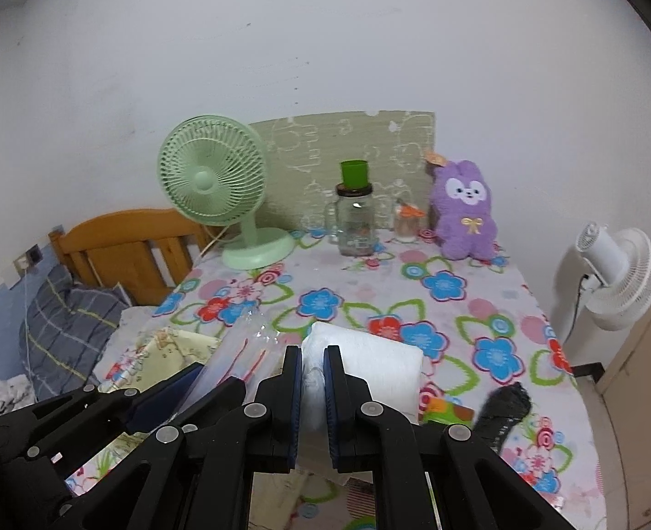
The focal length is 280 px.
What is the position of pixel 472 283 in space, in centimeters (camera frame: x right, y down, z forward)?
(26.9, 3.0, 46.5)

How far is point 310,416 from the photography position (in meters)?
0.103

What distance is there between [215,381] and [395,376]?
3.73 inches

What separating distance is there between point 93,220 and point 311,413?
1089 millimetres

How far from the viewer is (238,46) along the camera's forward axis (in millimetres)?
491

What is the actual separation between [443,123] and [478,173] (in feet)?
0.447

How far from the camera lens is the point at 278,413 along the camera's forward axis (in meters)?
0.075

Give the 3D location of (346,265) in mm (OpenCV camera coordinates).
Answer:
(41, 1, 553)

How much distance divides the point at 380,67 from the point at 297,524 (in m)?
0.752

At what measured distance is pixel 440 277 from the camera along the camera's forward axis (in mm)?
490

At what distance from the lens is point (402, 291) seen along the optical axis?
46.5 cm

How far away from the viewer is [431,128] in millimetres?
549

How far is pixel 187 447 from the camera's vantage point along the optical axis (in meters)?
0.060

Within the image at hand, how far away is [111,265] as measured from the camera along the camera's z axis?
2.830ft

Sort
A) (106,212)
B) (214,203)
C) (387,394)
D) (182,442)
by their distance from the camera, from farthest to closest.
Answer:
(106,212) → (214,203) → (387,394) → (182,442)

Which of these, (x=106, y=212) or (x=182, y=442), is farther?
(x=106, y=212)

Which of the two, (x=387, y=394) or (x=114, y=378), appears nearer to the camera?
(x=387, y=394)
